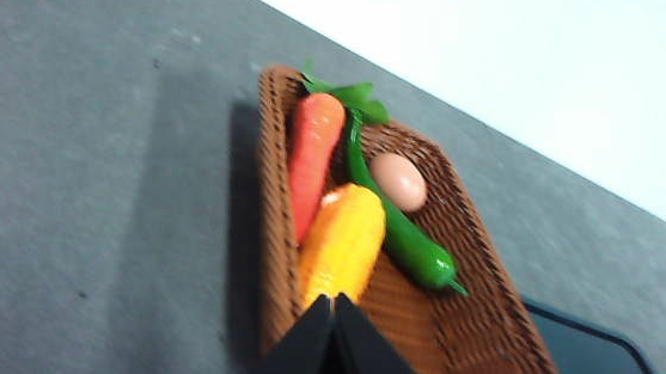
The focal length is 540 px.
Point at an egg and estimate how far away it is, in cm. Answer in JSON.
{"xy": [398, 181], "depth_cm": 45.9}
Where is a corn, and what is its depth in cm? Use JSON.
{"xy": [342, 243], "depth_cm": 31.9}
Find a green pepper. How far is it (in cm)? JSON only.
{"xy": [403, 235], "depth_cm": 40.9}
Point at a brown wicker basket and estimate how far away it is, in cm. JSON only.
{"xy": [486, 369], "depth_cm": 35.4}
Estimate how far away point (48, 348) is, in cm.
24.1
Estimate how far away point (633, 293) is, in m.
0.71
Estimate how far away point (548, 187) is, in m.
0.84
